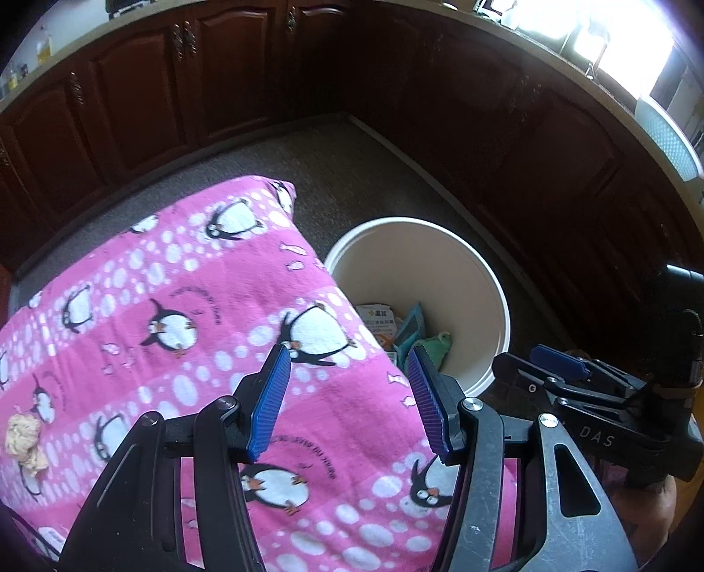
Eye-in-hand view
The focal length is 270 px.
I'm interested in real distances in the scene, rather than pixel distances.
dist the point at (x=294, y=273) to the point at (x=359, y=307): 35.1 centimeters
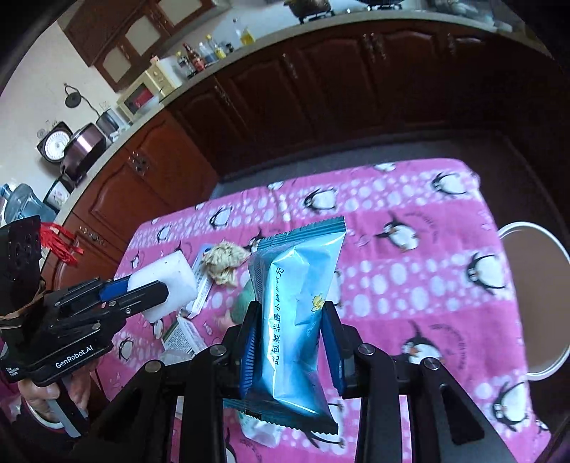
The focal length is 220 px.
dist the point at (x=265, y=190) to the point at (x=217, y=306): 21.6 centimeters
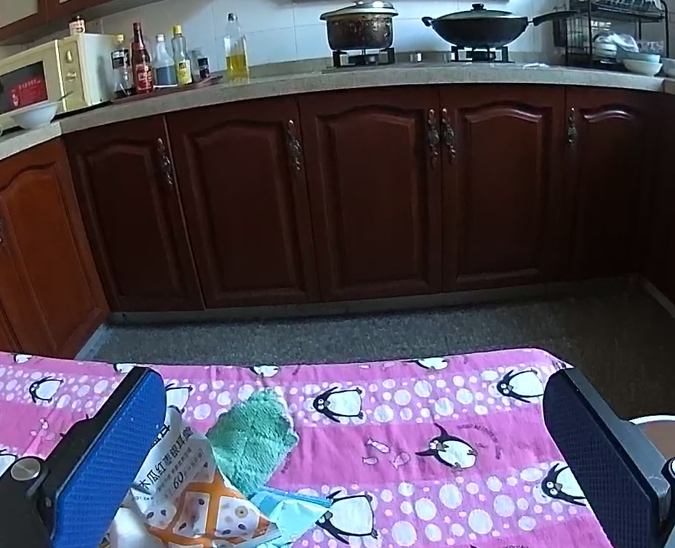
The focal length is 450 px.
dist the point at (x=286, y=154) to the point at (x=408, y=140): 35.4 centimeters
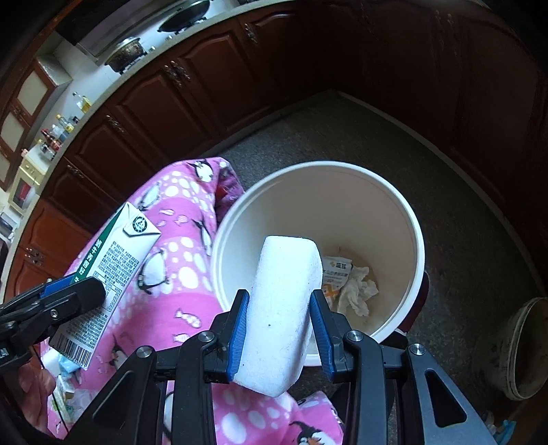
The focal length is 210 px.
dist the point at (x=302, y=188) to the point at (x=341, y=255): 20.3 centimeters
